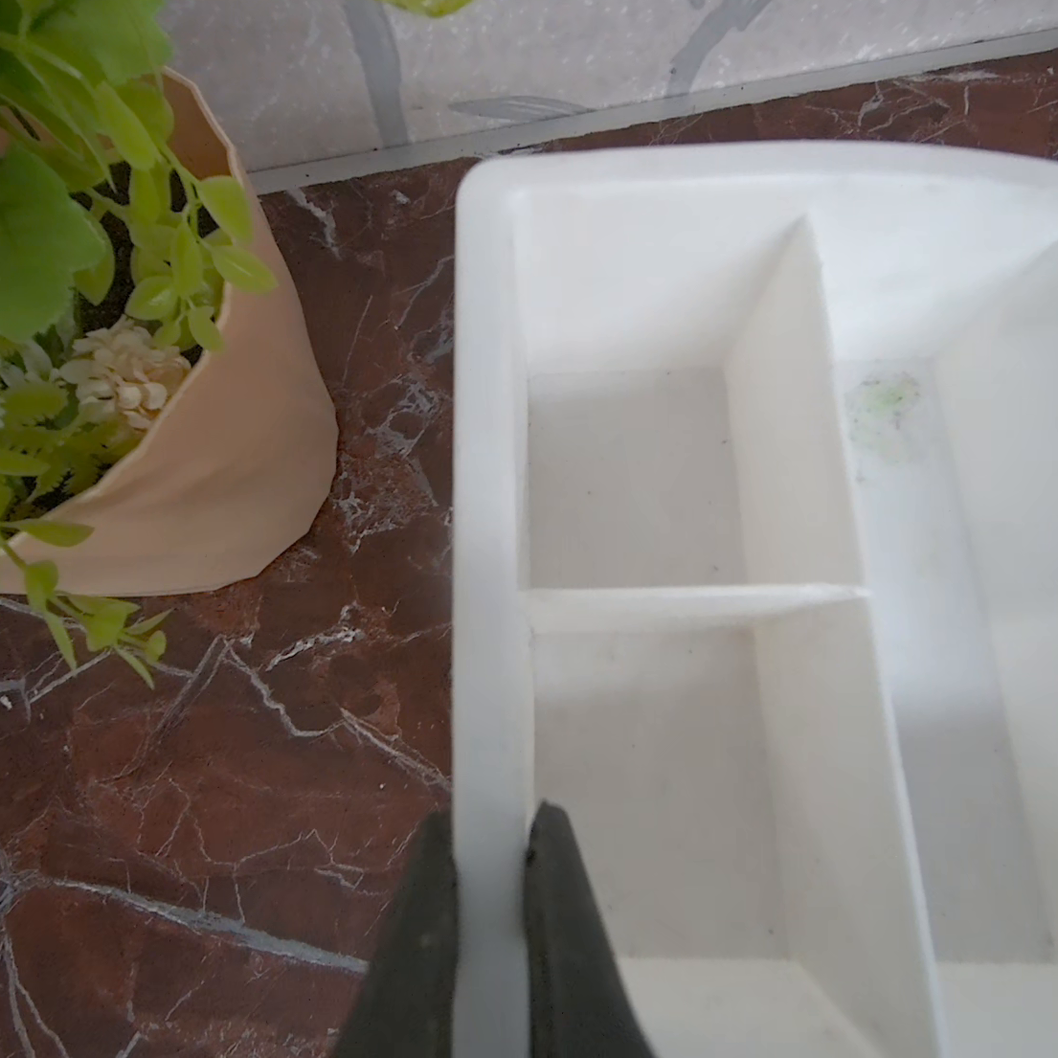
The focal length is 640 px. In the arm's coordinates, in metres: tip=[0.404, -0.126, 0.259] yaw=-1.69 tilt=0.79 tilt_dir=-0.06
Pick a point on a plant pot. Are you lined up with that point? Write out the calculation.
Plant pot: at (218, 467)
Where the gripper would land if lowered vertically: (498, 844)
Gap right in the image ≈ -0.108 m
Gap up in the image ≈ 0.096 m
Image right, in the arm's axes = (cos(yaw), sin(yaw)) = (cos(-1.69), sin(-1.69)) = (-0.119, -0.993)
Image up, in the arm's axes = (-sin(yaw), cos(yaw)) = (0.993, -0.119)
Move = gap right × image right + gap up × image up = -0.108 × (-0.119, -0.993) + 0.096 × (0.993, -0.119) = (0.108, 0.096) m
New position = tip + move = (0.404, -0.126) + (0.108, 0.096) = (0.512, -0.030) m
Length of the move = √(0.108² + 0.096²) = 0.144 m
Lined up (within 0.02 m)? 0.144 ≥ 0.02, so no
